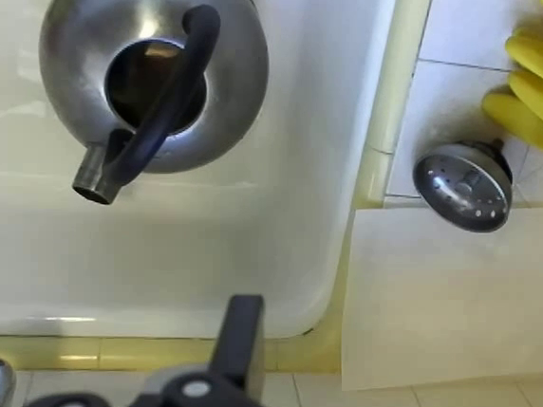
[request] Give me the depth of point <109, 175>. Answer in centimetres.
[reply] I'd estimate 49.2 centimetres.
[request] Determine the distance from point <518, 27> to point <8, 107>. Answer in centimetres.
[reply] They're about 44.1 centimetres apart.
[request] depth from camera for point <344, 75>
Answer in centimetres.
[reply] The camera is 56.9 centimetres from point <344, 75>.
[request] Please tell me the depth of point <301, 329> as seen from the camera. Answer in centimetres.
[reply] 62.5 centimetres.
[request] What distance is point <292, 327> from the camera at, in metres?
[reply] About 0.625 metres.
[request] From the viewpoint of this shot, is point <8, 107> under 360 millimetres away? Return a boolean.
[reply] False
